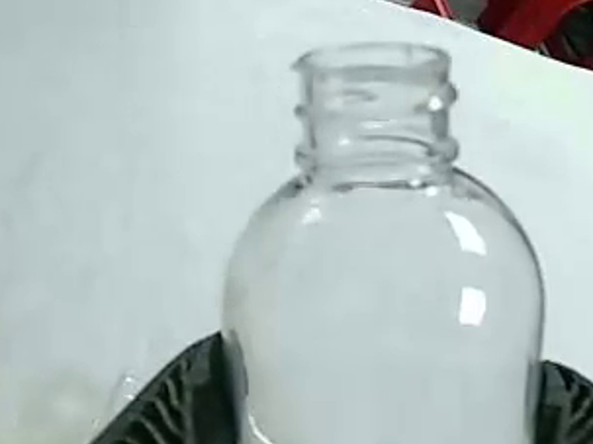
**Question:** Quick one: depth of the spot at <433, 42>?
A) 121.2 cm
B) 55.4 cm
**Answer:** B)

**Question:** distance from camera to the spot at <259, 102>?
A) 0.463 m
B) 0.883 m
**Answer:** A)

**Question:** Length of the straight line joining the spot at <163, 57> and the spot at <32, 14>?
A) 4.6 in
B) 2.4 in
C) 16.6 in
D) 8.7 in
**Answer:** B)

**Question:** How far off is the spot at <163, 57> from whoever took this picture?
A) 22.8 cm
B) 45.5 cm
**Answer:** B)

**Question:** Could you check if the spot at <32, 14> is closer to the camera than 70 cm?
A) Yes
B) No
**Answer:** A)

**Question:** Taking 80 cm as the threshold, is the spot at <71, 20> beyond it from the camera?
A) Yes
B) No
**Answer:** B)

